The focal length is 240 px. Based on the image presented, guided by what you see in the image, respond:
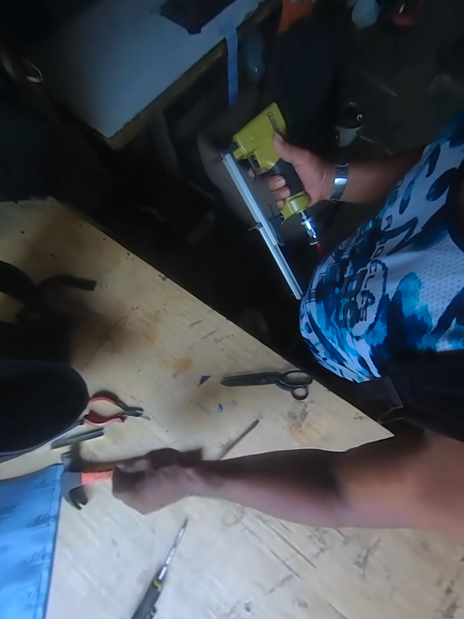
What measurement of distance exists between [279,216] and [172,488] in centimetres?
47.9

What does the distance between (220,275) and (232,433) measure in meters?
1.213

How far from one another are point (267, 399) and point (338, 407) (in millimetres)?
151

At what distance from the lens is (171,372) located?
1.768 feet

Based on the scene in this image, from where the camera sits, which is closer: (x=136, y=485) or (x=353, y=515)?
(x=353, y=515)

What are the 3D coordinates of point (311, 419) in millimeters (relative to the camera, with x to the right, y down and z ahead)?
(167, 230, 508)

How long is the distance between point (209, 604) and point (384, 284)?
2.017ft

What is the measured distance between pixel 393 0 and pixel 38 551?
317.7 cm

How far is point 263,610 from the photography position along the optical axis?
16.69 inches

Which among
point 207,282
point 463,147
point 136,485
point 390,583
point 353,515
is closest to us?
point 463,147

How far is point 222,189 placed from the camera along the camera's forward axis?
95.3cm

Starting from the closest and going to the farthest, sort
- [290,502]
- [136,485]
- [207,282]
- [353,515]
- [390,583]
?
1. [353,515]
2. [290,502]
3. [136,485]
4. [390,583]
5. [207,282]

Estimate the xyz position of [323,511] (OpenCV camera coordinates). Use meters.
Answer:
(0.111, 0.244, 0.293)

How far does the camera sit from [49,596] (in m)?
0.440

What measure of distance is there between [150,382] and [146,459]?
0.188m

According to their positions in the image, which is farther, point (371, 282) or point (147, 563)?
point (147, 563)

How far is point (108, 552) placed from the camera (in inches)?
17.99

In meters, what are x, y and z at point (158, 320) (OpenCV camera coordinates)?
(-0.172, 0.026, 0.571)

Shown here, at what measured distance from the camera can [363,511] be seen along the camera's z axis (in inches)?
10.12

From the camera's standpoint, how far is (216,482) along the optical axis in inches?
13.39

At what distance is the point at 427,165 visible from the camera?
9.78 inches

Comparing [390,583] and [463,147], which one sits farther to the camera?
[390,583]

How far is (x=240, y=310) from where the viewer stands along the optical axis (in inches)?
54.64
